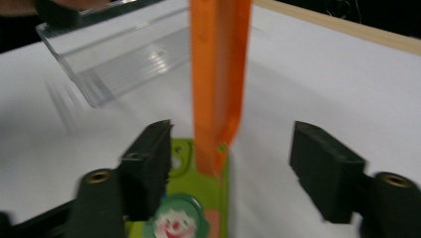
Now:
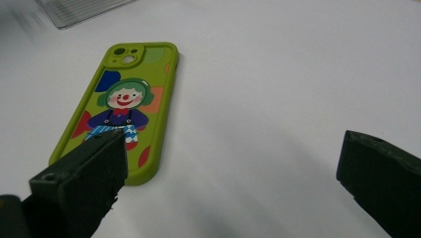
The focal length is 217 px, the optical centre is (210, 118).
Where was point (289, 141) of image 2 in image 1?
out of view
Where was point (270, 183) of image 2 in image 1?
out of view
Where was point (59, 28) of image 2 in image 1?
[93, 107]
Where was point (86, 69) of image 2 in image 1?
hidden
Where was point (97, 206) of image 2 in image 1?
on the gripper
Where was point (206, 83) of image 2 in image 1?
[265, 199]
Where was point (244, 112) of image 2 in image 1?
out of view
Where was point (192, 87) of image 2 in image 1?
[249, 204]
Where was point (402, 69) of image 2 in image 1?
out of view
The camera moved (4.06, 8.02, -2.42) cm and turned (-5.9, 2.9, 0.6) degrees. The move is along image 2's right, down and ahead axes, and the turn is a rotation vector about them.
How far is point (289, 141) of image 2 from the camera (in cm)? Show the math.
Match in image 1: out of view, so can't triangulate
Depth by eye ≈ 16.4 cm
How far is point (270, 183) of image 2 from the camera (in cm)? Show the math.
Match in image 1: out of view, so can't triangulate
Depth by eye ≈ 14.5 cm
